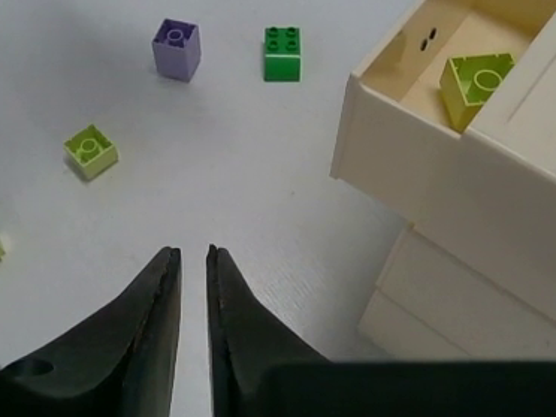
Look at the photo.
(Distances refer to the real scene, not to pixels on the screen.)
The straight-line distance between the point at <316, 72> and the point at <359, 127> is 11.9 inches.
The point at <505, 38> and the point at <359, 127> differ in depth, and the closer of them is the point at <359, 127>.
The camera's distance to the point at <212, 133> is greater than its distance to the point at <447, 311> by 7.3 inches.
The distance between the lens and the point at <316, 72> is 21.1 inches.
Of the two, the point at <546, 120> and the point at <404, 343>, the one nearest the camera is the point at <546, 120>.
